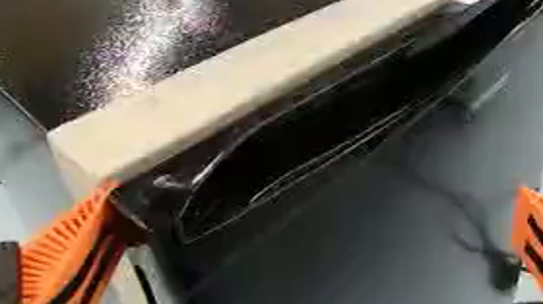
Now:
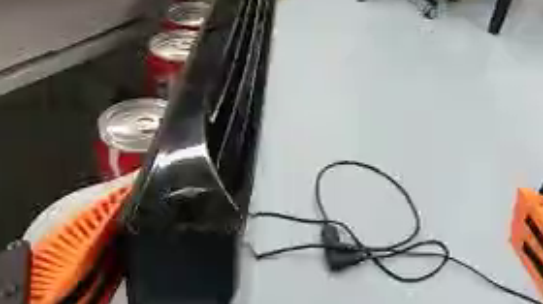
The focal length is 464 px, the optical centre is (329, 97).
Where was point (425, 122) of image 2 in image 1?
out of view
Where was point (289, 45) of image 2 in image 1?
hidden
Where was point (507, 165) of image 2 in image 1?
out of view
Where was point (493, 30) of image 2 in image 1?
out of view
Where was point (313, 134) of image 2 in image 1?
hidden
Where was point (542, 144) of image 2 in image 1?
out of view
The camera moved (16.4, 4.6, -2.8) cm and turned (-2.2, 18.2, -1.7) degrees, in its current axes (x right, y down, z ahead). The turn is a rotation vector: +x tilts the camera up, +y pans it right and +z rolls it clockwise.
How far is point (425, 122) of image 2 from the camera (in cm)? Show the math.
Match in image 1: out of view, so can't triangulate
Estimated depth ≈ 167.7 cm
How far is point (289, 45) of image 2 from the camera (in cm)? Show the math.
Match in image 1: hidden, so can't triangulate
Estimated depth ≈ 205.1 cm
